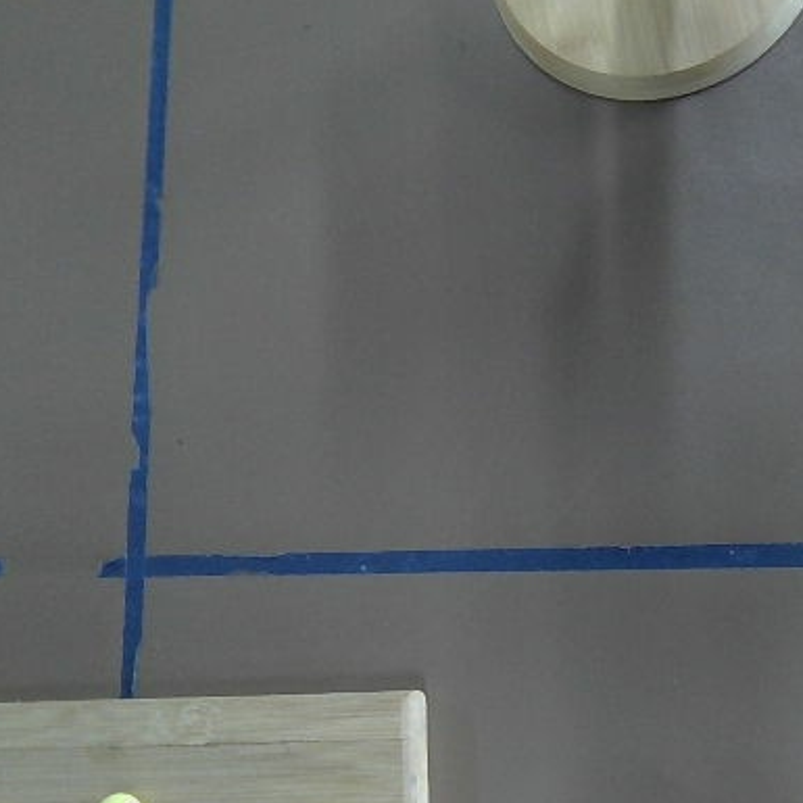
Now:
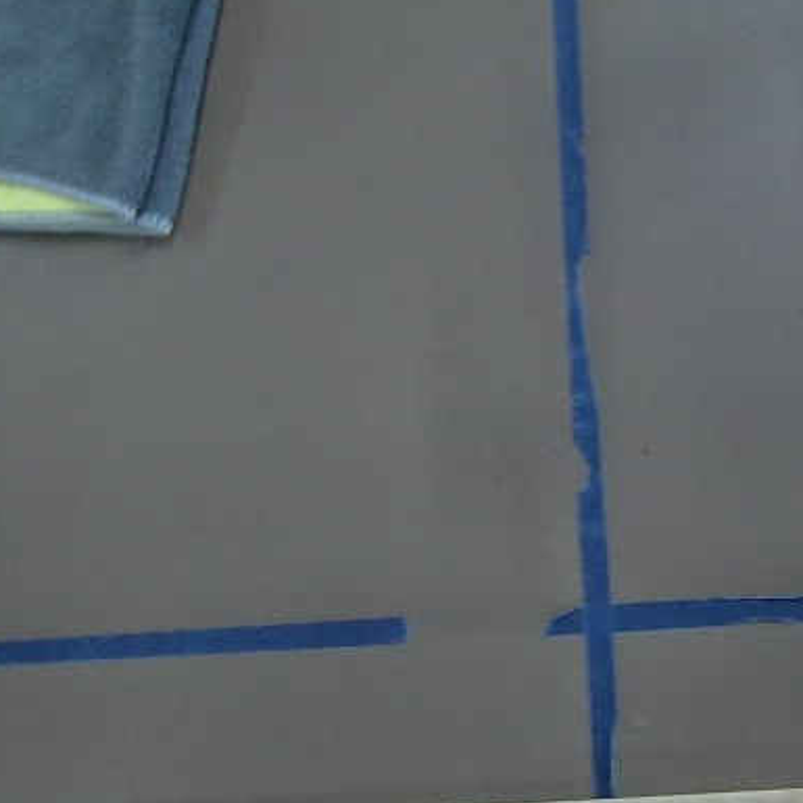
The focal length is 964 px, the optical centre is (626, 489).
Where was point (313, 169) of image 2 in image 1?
out of view
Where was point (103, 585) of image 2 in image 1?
out of view
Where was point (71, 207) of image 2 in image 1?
out of view
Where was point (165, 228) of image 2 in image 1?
out of view
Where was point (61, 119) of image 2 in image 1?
out of view
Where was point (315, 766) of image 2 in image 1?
out of view
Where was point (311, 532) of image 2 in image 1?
out of view
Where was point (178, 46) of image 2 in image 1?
out of view
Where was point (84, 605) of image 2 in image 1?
out of view
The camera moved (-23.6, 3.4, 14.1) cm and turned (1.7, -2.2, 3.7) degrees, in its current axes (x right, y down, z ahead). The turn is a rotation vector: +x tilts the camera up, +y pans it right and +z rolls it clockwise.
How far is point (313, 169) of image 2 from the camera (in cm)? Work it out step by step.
In image 1: out of view, so can't triangulate
Estimated depth ≈ 36.5 cm
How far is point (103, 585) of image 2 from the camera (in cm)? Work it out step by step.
In image 1: out of view, so can't triangulate
Estimated depth ≈ 36.4 cm
